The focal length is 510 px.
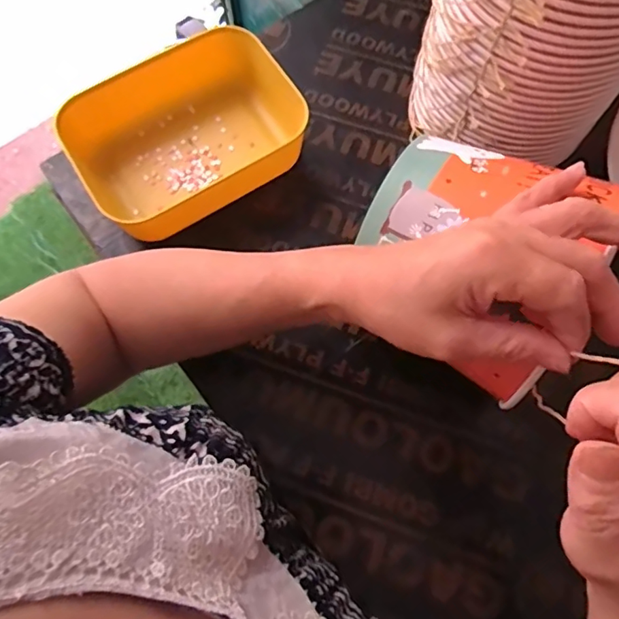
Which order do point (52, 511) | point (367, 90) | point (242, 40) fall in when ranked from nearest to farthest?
point (52, 511)
point (242, 40)
point (367, 90)

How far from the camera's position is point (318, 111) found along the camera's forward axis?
49.9 cm

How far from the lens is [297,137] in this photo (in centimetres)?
42.7

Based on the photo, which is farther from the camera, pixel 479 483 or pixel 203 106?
pixel 203 106

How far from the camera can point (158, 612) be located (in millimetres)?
218

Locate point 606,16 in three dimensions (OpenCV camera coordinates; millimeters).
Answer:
(192, -190, 331)

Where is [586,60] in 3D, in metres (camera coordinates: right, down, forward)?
(0.200, -0.179, 0.368)

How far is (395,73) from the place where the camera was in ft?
1.688

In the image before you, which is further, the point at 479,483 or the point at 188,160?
the point at 188,160

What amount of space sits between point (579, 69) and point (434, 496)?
0.333 metres

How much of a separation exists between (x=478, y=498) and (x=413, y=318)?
0.215 meters

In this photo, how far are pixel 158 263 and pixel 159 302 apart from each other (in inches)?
1.12

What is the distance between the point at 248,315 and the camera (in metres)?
0.315

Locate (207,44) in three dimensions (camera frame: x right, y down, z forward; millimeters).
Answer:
(-91, -238, 460)

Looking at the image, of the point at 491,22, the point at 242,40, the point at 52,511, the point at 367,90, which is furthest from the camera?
the point at 367,90

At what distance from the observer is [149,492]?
25.4cm

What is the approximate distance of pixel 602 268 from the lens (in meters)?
0.237

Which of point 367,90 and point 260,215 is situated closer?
point 260,215

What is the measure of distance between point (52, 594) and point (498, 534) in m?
0.304

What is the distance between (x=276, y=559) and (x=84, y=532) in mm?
121

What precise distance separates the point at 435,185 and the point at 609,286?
11.9 cm

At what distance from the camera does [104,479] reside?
0.782 feet

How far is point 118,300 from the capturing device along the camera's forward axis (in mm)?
338
